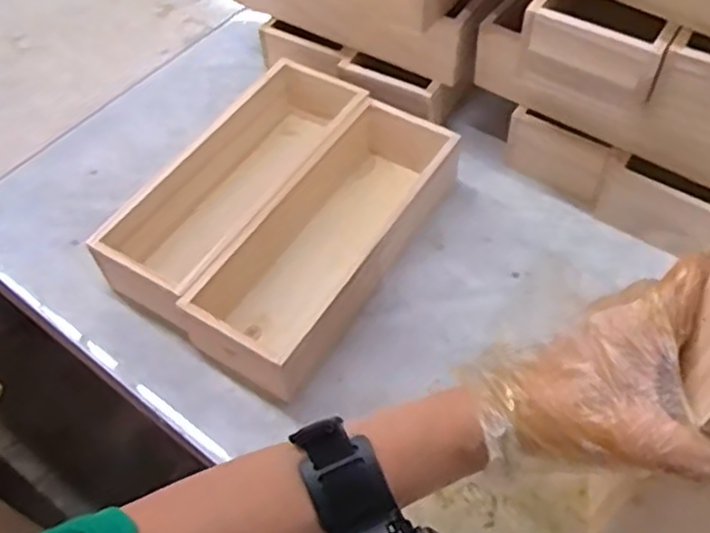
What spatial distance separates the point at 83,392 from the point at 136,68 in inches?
31.90

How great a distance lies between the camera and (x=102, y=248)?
56.5cm

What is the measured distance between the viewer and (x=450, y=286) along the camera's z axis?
0.609 meters

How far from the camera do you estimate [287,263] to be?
629 mm

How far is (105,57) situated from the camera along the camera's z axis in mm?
810

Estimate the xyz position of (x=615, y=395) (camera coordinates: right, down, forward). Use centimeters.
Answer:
(11.6, 5.8, 31.3)

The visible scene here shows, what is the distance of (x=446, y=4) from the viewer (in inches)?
23.92

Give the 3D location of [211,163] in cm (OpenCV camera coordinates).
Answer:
(-13.2, -9.5, 65.6)

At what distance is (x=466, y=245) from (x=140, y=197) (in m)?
0.283

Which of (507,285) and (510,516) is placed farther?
(507,285)

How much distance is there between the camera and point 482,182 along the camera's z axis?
686 mm

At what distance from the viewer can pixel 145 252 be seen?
62.3cm

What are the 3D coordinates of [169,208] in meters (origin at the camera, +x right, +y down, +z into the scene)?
(-0.164, -0.052, 0.633)

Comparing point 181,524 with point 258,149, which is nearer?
point 181,524

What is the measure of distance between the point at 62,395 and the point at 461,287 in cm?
104.2

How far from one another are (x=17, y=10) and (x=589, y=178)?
69.0 cm

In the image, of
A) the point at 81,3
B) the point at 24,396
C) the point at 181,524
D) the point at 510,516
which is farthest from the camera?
the point at 24,396

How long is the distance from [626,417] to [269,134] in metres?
0.509

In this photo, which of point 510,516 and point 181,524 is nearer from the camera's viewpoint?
point 181,524

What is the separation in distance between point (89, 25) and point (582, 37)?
60.1cm

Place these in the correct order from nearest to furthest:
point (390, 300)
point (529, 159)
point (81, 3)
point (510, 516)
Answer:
point (510, 516) → point (390, 300) → point (529, 159) → point (81, 3)

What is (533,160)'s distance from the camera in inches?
26.49

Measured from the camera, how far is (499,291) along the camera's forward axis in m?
0.607
